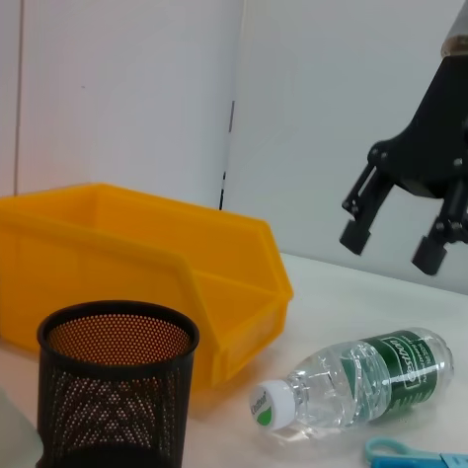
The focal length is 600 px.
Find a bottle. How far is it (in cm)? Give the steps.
Position in the image: (361, 379)
Opposite edges: (339, 343), (363, 424)
Span in the image = √((363 − 339)² + (424 − 343)²) = 84 px
True span ≈ 6.0 cm
Distance from the camera = focal length × true span ÷ span in the image = 600 × 6.0 ÷ 84 = 42.9 cm
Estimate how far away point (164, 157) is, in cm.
71.8
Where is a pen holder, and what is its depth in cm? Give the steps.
Position in the image: (116, 386)
Opposite edges: (38, 387), (189, 388)
Span in the image = √((189 − 38)² + (388 − 387)²) = 151 px
True span ≈ 7.5 cm
Distance from the camera = focal length × true span ÷ span in the image = 600 × 7.5 ÷ 151 = 29.8 cm
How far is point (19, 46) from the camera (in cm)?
46.7
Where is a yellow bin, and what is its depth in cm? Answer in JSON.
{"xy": [135, 268], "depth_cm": 42.7}
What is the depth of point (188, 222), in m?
0.56
